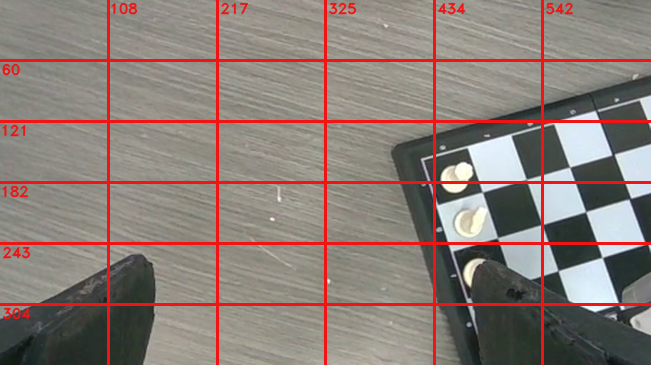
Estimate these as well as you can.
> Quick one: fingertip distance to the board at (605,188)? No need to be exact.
roughly 30 cm
